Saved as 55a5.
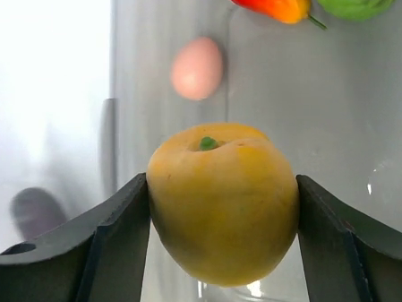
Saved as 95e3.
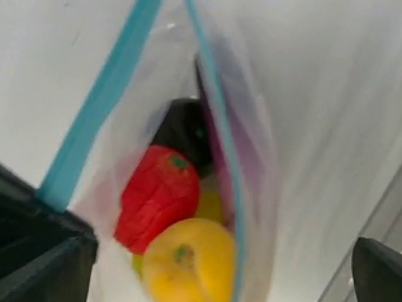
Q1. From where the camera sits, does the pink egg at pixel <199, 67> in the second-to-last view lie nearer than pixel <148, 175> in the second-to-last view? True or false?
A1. False

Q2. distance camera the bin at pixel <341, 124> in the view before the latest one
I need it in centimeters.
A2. 29.8 cm

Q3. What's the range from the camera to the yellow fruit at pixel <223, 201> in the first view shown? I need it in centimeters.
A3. 11.3 cm

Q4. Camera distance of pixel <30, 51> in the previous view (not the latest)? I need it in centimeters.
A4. 44.0 cm

